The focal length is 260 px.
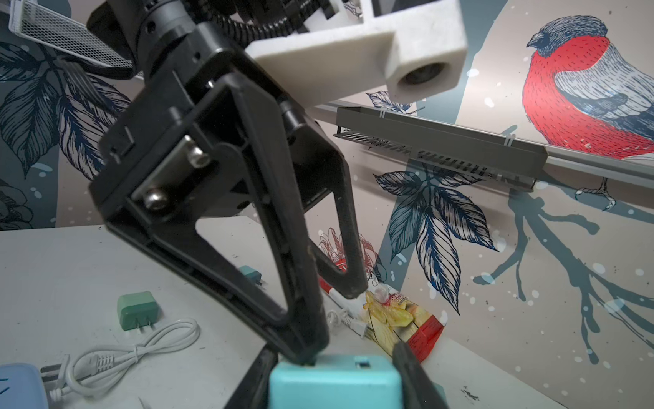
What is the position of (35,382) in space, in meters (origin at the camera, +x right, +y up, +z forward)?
(-0.272, -0.156, 0.250)

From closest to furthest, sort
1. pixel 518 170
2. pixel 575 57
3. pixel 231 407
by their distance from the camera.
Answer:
pixel 231 407
pixel 518 170
pixel 575 57

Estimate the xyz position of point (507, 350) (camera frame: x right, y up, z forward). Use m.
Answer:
(0.393, -0.297, 0.544)

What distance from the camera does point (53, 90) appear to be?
536 millimetres

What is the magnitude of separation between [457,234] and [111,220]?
64.4 centimetres

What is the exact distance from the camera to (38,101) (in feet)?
1.725

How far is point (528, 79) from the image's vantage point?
1.735 feet

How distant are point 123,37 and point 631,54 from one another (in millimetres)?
745

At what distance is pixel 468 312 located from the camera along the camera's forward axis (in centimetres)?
58.7

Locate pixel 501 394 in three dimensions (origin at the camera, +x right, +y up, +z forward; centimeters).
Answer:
(31.2, -31.7, 44.6)

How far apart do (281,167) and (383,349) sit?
47.5 cm

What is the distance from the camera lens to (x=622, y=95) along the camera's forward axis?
1.485ft

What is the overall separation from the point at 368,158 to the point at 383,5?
2.066 feet

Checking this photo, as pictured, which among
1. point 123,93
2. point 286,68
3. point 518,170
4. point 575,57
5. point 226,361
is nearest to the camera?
point 286,68

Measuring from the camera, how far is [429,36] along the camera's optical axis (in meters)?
0.096

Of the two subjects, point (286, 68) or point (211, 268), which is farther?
point (286, 68)

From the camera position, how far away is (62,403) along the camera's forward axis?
0.264 metres

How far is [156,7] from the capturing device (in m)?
0.130

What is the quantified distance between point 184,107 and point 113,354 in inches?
14.32

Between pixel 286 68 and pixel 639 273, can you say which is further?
pixel 639 273

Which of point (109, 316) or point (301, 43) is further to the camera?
point (109, 316)

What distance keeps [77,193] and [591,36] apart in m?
1.119

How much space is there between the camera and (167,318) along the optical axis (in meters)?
0.404
